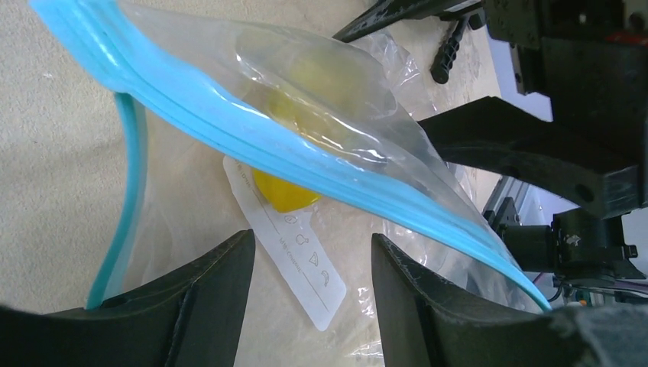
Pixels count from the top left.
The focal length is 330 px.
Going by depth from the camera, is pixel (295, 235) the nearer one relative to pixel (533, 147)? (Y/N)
N
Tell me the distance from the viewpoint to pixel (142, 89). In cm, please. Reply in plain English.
7.4 cm, roughly.
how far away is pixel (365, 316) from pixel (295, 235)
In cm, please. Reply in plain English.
9.4 cm or so.
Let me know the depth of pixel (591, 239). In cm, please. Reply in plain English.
Roughly 36.5 cm.
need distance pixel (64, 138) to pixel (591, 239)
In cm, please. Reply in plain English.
That's roughly 47.1 cm.
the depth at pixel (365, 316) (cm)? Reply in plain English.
That's 24.8 cm.
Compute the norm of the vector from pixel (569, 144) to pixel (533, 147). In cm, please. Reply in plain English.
They're about 1.2 cm apart.
